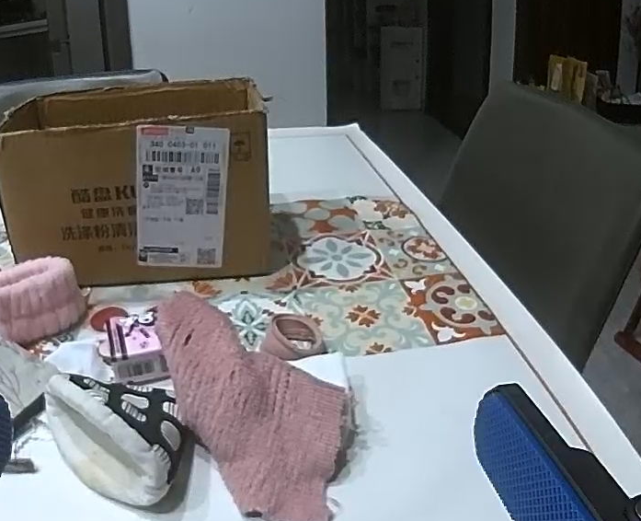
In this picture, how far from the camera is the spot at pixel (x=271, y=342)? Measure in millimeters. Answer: 394
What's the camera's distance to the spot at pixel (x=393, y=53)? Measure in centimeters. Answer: 357.6
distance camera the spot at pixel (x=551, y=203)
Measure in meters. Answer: 0.537
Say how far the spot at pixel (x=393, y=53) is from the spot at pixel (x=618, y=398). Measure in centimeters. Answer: 281.2
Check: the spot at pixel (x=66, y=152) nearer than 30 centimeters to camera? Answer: no
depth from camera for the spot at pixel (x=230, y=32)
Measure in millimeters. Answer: 1546
